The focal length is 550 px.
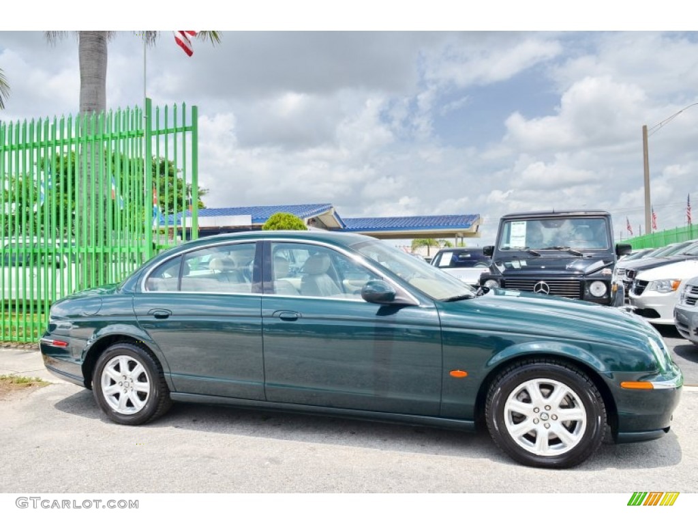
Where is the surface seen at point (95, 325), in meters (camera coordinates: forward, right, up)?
(4.69, -2.17, -0.54)

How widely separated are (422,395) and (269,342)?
3.93ft

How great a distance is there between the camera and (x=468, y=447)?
3971mm

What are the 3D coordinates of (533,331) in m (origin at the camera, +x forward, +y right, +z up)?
(3.61, 1.21, -0.46)

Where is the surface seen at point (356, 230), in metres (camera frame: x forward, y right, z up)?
(31.27, 0.41, 1.77)

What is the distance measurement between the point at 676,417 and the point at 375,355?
278 centimetres

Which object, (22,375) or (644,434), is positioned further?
(22,375)

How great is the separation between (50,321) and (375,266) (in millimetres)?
3087

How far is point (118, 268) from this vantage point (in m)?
7.28

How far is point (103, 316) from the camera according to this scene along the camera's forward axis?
184 inches

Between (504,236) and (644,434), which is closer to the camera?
(644,434)

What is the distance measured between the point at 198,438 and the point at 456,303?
7.31 ft

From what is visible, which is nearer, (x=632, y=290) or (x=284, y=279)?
(x=284, y=279)

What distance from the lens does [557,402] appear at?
3543 millimetres

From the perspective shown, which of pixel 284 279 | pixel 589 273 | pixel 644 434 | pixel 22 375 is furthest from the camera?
pixel 589 273

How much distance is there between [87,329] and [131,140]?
329 centimetres

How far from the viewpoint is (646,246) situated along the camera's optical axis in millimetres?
31406

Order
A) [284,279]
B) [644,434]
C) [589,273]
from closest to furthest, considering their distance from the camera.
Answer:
1. [644,434]
2. [284,279]
3. [589,273]

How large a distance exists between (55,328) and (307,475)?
287 cm

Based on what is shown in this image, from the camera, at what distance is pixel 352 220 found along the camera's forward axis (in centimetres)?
3575

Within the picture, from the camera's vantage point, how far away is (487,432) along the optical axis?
428cm

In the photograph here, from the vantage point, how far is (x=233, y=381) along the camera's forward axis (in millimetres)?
4273

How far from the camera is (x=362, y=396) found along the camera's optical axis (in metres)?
3.93
